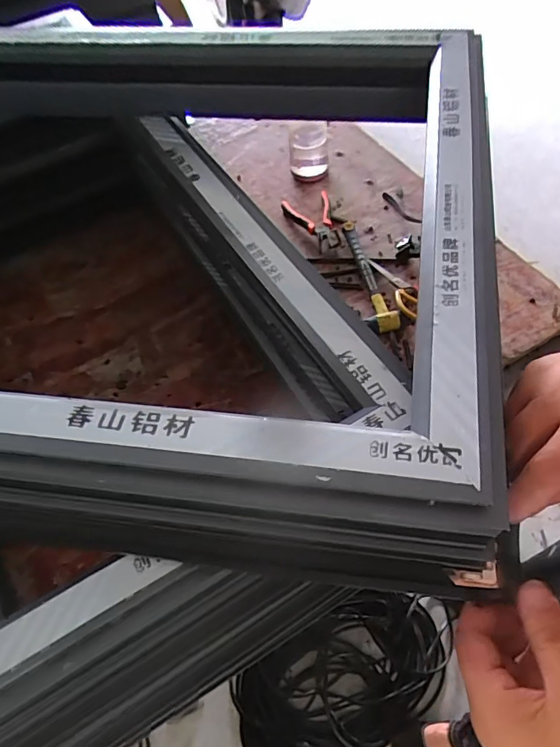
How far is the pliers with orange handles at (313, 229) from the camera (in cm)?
92.0
